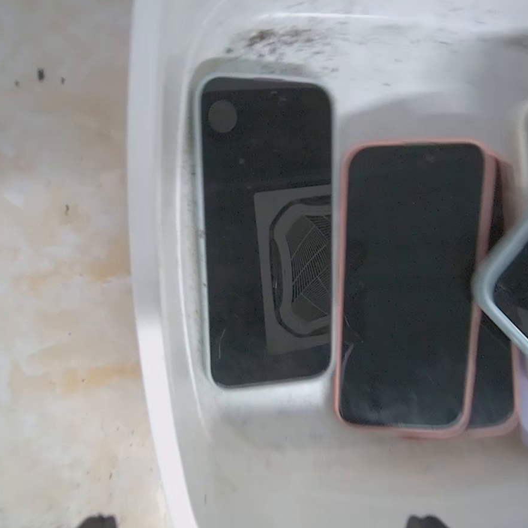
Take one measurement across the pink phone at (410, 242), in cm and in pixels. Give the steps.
Actual span ≈ 14.6 cm
Opposite edges: (392, 429), (421, 142)
Apparent span = sqrt((421 - 392)^2 + (429 - 142)^2) = 288 px
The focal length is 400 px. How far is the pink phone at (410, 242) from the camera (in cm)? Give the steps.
Distance from the camera = focal length * actual span / apparent span = 400 * 14.6 / 288 = 20.3 cm
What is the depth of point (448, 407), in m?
0.23
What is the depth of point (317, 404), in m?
0.24
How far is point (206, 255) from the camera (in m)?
0.19
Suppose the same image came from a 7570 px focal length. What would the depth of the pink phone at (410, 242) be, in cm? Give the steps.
Distance from the camera = focal length * actual span / apparent span = 7570 * 14.6 / 288 = 383.8 cm
